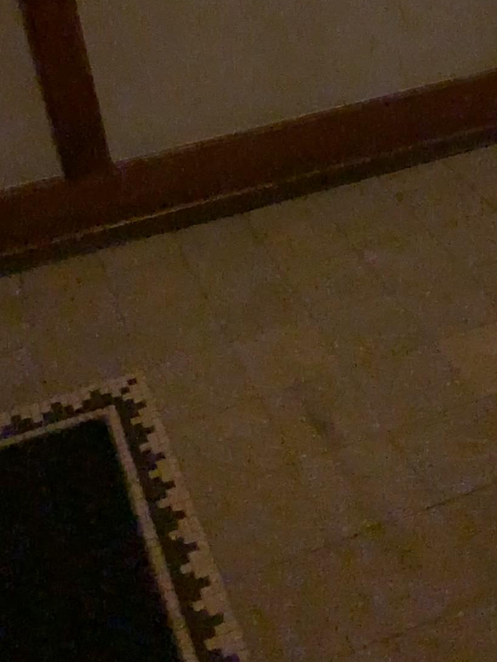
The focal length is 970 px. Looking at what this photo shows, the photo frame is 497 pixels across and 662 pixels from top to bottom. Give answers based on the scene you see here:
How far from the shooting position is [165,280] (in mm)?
2377

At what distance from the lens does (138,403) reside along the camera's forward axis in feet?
6.71

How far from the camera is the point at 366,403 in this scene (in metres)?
1.97

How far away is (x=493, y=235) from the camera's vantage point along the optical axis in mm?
2386

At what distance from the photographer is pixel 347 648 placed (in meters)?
1.55

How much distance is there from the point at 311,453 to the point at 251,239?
76 cm

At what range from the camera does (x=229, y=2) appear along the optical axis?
231 cm

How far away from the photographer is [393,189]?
2.61 meters

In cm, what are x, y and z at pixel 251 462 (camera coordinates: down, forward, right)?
(25, 189, 1)

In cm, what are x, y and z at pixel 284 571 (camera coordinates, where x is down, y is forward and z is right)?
(40, 168, 6)

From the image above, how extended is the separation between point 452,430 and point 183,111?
1092mm

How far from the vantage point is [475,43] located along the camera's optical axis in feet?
8.52

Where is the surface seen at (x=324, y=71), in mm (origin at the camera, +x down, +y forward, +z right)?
(-685, 2499, 200)

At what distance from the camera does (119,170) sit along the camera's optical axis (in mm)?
2468
